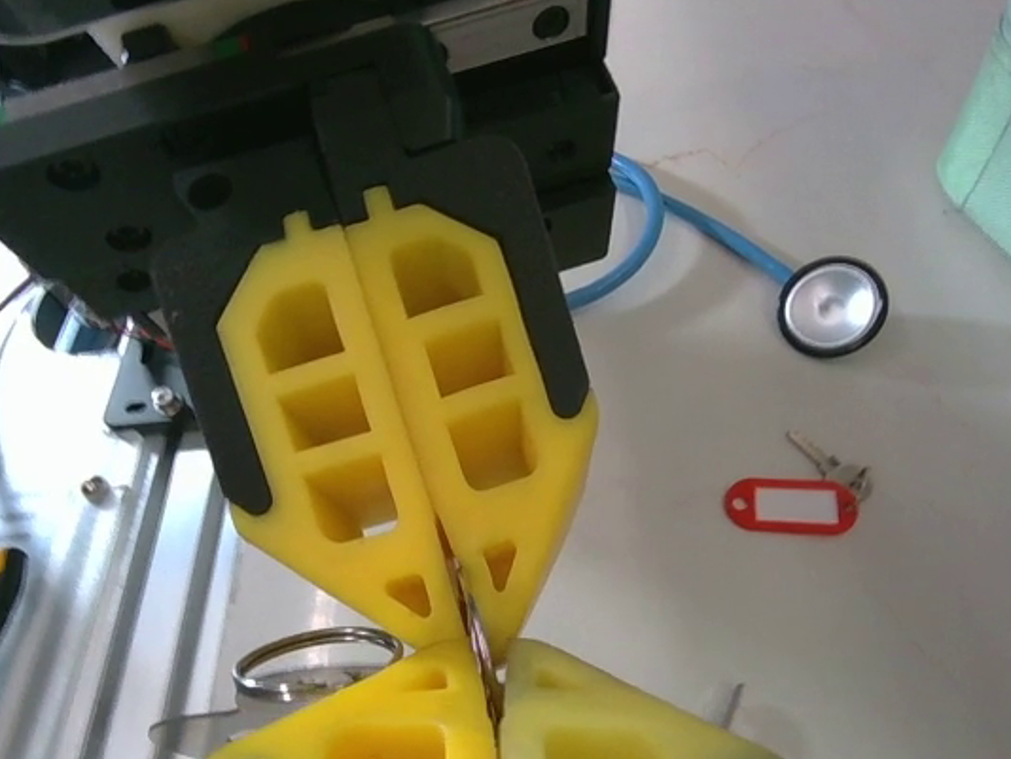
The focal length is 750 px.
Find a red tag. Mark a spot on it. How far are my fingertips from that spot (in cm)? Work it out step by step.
Where the fingertips would meet: pixel (497, 680), depth ≈ 9.4 cm
Red tag: pixel (762, 504), depth ≈ 29.2 cm
Forward = object depth - fingertip depth = 29.2 - 9.4 = 19.8 cm
Right of the fingertips ≈ 10.7 cm
Down from the fingertips ≈ 0.2 cm
Distance = √(forward² + right² + down²) = √(19.8² + 10.7² + 0.2²) = 22.5 cm
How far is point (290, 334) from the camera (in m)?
0.104
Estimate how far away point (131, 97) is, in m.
0.102
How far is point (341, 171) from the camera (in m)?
0.101
